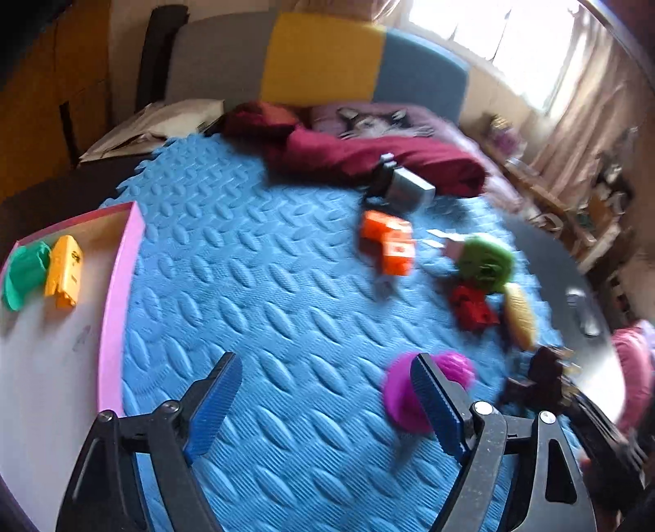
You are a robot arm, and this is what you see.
Looking through the camera, point (312, 81) is about 0.63 m away.
The distance between the lens and the pink-rimmed tray at (123, 287) is 0.13 m.
Of the pair the dark red blanket at (369, 158) and point (267, 445), the one farther out is the dark red blanket at (369, 158).
The distance of the pink-rimmed tray at (123, 287) from the dark red blanket at (369, 158) is about 0.29 m.
